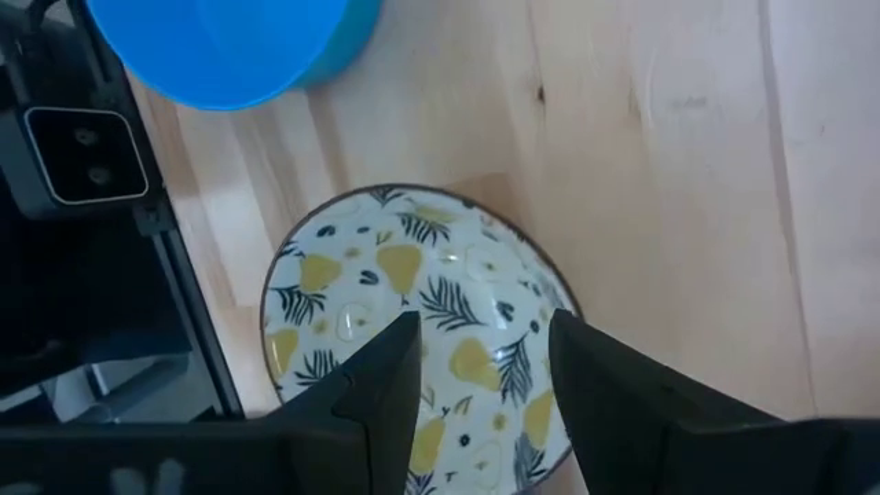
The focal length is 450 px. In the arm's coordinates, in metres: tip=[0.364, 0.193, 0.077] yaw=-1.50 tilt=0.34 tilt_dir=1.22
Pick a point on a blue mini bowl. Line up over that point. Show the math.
Blue mini bowl: pixel (222, 52)
Going straight down, the gripper lands at: (532, 250)
Offset right in the picture ~ -0.140 m
Offset up in the picture ~ 0.085 m
Picture right, in the arm's axes = (cos(yaw), sin(yaw)) = (cos(-1.50), sin(-1.50)) = (0.071, -0.997)
Picture up, in the arm's axes = (-sin(yaw), cos(yaw)) = (0.997, 0.071)
Move = offset right * picture right + offset up * picture up = -0.140 * (0.071, -0.997) + 0.085 * (0.997, 0.071) = (0.075, 0.146) m
New position = tip + move = (0.364, 0.193) + (0.075, 0.146) = (0.439, 0.339) m
Length of the move = sqrt(0.075**2 + 0.146**2) = 0.164 m
Lined up to begin with (within 0.02 m)? 0.164 >= 0.02, so no
